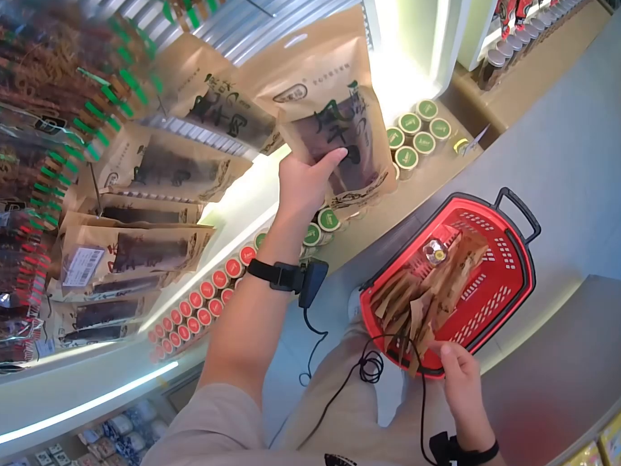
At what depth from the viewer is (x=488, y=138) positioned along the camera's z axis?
67.2 centimetres

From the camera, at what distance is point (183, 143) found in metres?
0.42

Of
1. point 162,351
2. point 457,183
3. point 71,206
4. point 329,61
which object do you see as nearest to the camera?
point 329,61

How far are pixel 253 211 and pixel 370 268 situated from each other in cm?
58.6

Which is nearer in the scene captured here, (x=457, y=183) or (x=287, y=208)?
(x=287, y=208)

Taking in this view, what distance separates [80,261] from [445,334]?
1.00m

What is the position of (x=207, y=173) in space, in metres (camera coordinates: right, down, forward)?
(-0.207, -0.120, 0.525)

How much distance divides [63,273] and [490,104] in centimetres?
107.8

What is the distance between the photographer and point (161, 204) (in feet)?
1.77

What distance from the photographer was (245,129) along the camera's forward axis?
0.46 m

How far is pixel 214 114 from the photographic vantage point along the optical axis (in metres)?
0.37

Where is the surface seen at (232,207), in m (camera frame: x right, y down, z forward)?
(-0.218, -0.072, 0.756)

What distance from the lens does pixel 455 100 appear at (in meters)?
0.66

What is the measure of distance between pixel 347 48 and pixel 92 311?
0.73 meters

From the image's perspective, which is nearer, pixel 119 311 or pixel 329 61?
pixel 329 61

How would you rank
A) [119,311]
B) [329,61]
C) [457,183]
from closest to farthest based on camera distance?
1. [329,61]
2. [119,311]
3. [457,183]

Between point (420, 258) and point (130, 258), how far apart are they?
3.143 feet

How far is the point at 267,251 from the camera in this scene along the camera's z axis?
36.2cm

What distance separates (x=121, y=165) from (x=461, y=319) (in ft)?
3.29

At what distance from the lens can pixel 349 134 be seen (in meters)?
0.33

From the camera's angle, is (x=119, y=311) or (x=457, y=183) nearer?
(x=119, y=311)

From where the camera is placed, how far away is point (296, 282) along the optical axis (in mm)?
379

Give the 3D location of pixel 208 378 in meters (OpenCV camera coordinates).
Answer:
(-0.126, 0.183, 0.297)
